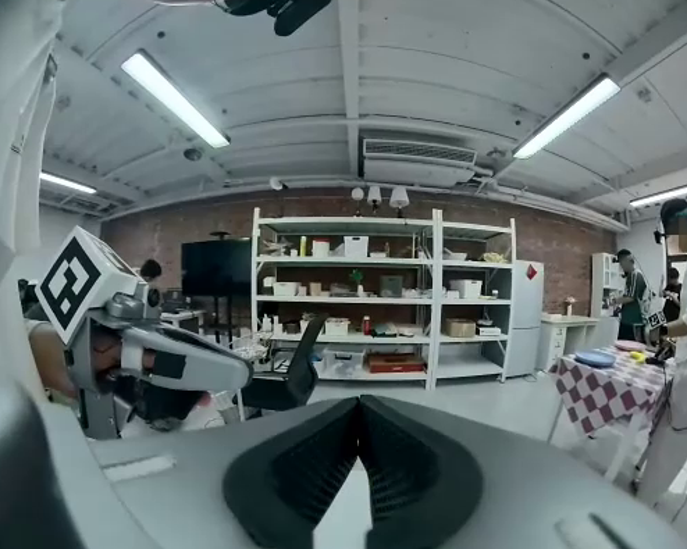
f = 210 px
Euclidean the surface at column 465, row 173–the surface at column 491, row 278: 4.6 ft.
lens-to-surface at column 544, row 346 distance: 6.6 ft.
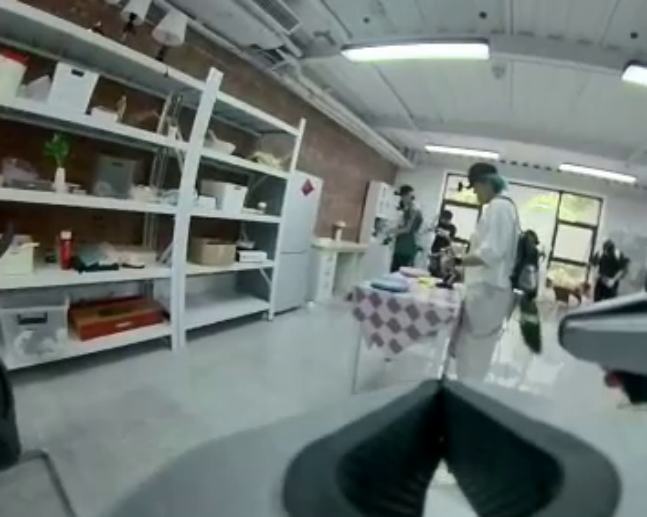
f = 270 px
Euclidean the surface at column 355, row 128–the surface at column 293, row 72: 4.8 ft.
lens-to-surface at column 357, row 178 distance: 14.9 ft.
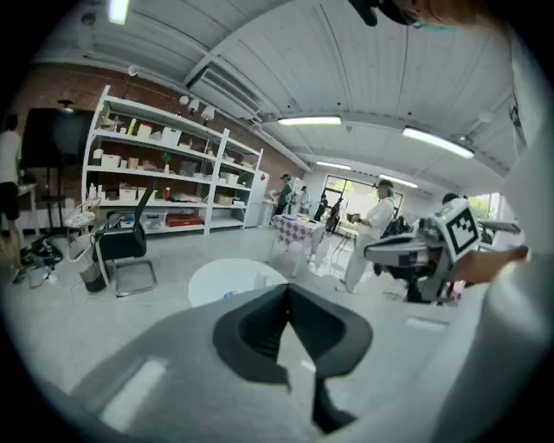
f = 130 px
Euclidean the surface at column 239, row 115–the surface at column 348, row 144: 9.2 ft.
lens-to-surface at column 348, row 144 distance: 9.9 ft.
